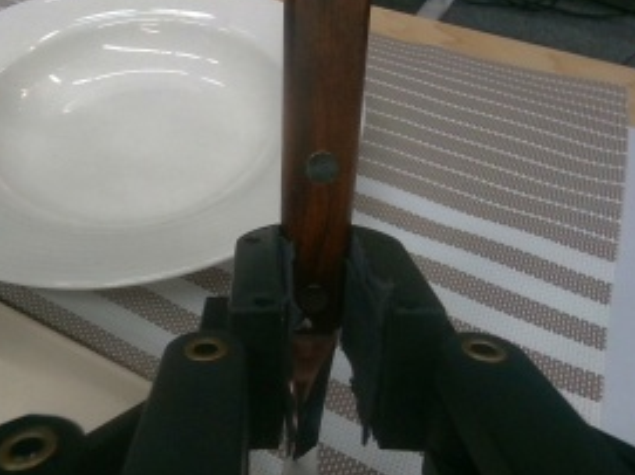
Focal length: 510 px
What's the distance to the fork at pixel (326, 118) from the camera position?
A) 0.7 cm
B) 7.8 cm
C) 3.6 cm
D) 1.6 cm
B)

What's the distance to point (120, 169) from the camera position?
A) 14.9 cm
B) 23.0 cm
B)

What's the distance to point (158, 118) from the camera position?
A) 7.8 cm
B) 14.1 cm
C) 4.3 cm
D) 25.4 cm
D)

